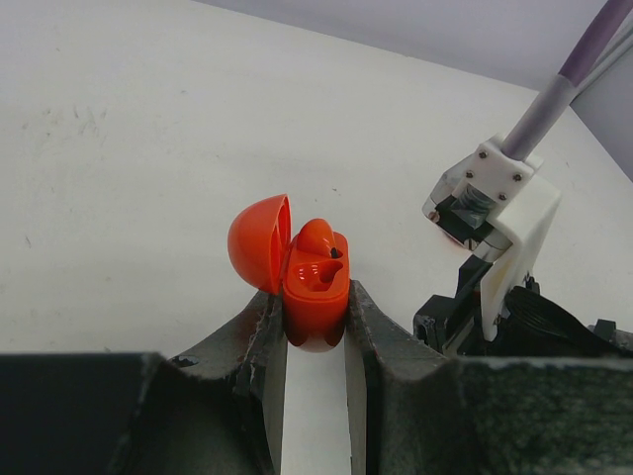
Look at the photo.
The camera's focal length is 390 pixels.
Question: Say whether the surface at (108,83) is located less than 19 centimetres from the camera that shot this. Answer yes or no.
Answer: no

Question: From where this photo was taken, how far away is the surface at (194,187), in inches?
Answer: 12.5 inches

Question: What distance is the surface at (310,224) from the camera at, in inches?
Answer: 5.4 inches

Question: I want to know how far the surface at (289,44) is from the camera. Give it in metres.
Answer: 0.497 metres

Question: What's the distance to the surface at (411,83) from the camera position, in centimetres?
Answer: 56.4 centimetres

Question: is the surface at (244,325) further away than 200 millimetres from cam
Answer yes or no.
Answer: no

